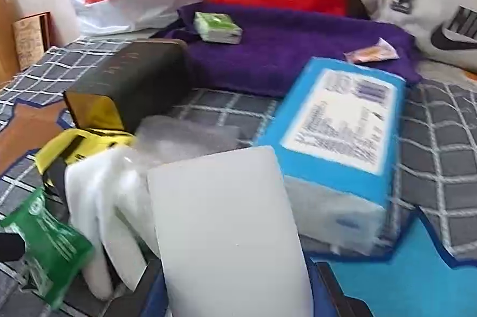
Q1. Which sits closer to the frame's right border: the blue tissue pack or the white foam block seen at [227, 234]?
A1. the blue tissue pack

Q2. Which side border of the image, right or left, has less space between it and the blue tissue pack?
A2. right

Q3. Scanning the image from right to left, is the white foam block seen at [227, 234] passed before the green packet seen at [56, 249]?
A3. yes

